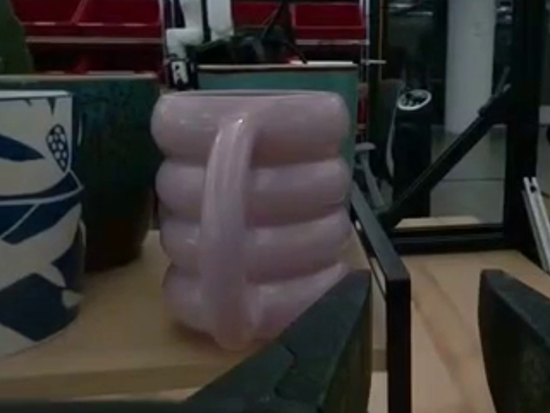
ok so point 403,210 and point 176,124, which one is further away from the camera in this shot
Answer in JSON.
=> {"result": "point 403,210"}
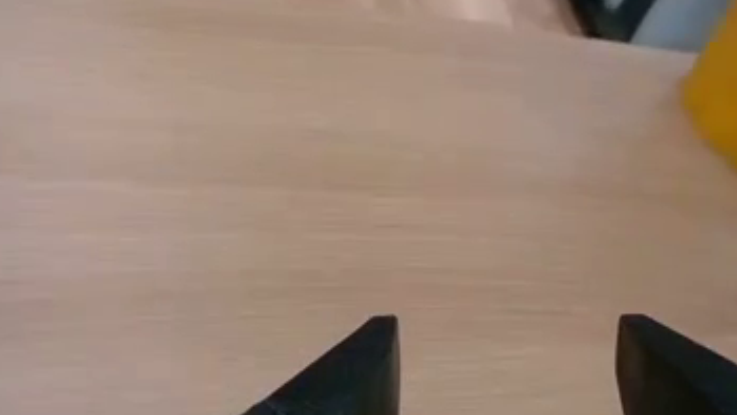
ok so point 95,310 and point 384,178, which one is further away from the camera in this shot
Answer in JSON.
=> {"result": "point 384,178"}
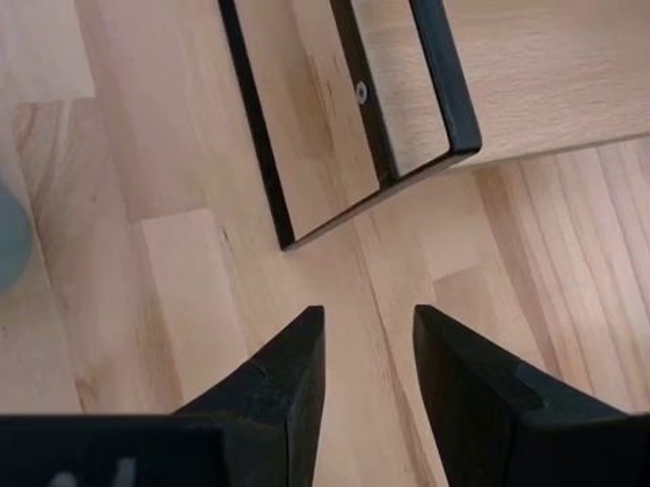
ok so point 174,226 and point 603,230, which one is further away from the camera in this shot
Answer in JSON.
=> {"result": "point 603,230"}
